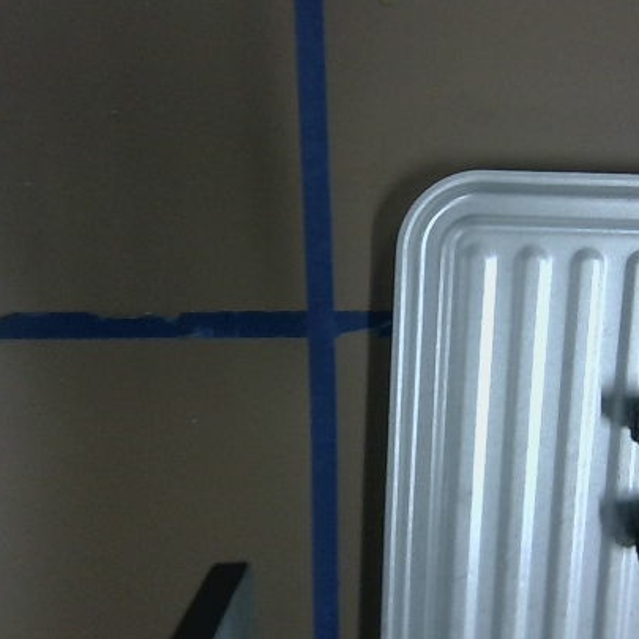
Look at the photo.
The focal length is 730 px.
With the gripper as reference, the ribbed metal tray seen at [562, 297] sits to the right.
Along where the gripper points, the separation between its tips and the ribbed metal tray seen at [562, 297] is 11.7 cm.
